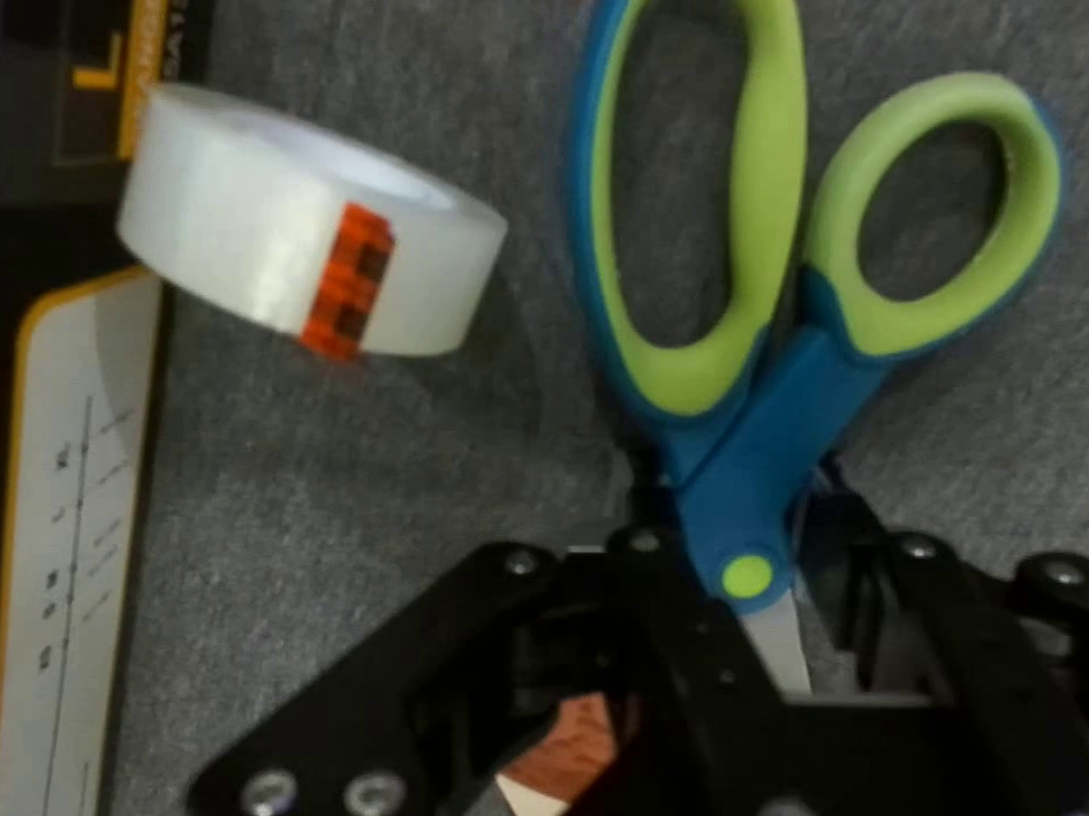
Query: Which side of the tape roll is the scissors on, left or right?
Result: Right
Query: In standard pixel coordinates, does the tape roll have a larger x-coordinate than the scissors?
Result: No
Query: Suppose the image is rotated 180 degrees. Which of the tape roll or the scissors would end up nearer the top edge?
Result: The scissors
